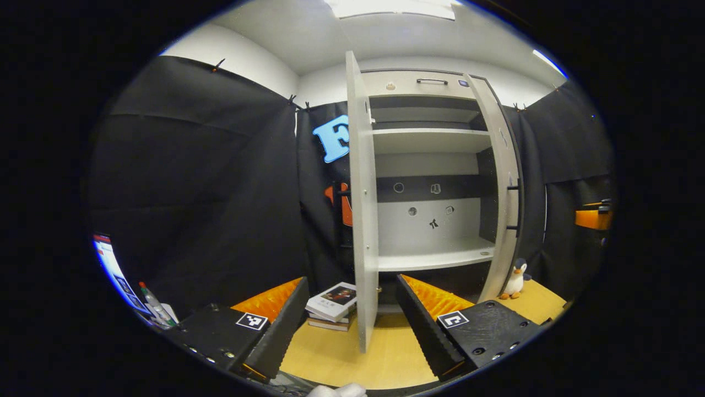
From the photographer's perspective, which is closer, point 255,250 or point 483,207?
point 483,207

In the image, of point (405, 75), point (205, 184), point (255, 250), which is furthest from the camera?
point (255, 250)

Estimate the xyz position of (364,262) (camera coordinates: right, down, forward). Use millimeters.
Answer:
(18, 100, 236)

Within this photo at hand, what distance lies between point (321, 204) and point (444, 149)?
801 mm

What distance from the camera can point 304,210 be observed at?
44.37 inches

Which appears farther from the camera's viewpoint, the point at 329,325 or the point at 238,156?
the point at 238,156

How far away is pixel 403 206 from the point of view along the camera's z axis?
70.1 cm

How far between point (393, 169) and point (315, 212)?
0.630m

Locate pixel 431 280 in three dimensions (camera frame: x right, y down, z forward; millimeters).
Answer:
(360, 408, 661)

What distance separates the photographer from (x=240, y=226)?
69.5 centimetres

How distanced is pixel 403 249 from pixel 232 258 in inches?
29.19

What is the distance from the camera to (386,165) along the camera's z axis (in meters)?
0.708

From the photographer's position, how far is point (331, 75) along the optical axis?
1.446 metres

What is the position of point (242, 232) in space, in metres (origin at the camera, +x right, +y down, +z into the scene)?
(-0.513, 0.170, 0.703)

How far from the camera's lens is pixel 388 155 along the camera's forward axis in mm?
706

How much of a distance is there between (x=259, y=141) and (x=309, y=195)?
503mm

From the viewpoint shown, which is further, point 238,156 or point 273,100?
point 273,100

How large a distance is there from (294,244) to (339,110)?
106.5 centimetres

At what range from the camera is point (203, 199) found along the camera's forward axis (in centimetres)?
52.7

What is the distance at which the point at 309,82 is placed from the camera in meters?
1.513

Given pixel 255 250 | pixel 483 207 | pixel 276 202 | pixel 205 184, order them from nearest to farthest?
pixel 205 184 < pixel 483 207 < pixel 255 250 < pixel 276 202

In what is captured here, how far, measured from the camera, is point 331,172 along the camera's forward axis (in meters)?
1.102

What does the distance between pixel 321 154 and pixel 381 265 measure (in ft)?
2.920
